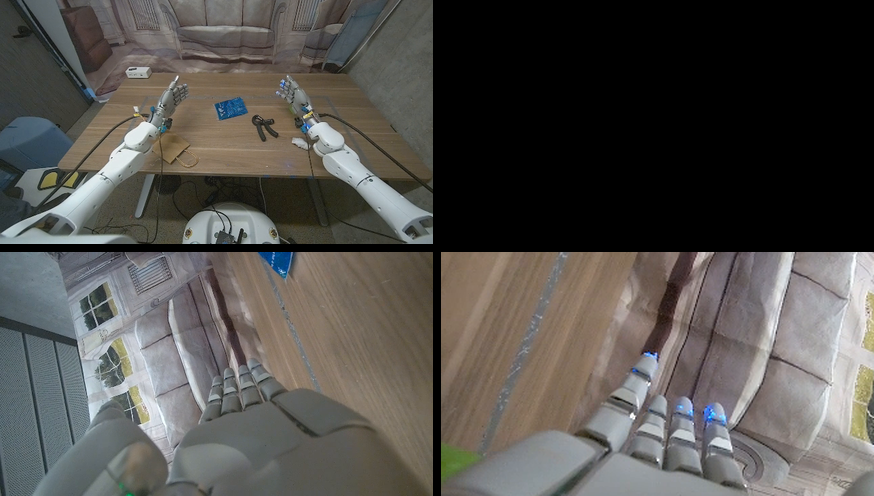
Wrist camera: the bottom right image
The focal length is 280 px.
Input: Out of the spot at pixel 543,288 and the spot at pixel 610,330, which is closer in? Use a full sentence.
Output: Between the spot at pixel 543,288 and the spot at pixel 610,330, the one closer to the camera is the spot at pixel 543,288.
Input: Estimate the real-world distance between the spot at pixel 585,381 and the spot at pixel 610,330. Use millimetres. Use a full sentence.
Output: Going straight from the spot at pixel 585,381 to the spot at pixel 610,330 covers 104 mm.
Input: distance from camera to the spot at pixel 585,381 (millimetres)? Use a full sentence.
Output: From the viewpoint of this photo, the spot at pixel 585,381 is 570 mm away.
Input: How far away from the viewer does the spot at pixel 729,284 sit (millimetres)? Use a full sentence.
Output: The distance from the camera to the spot at pixel 729,284 is 576 mm.
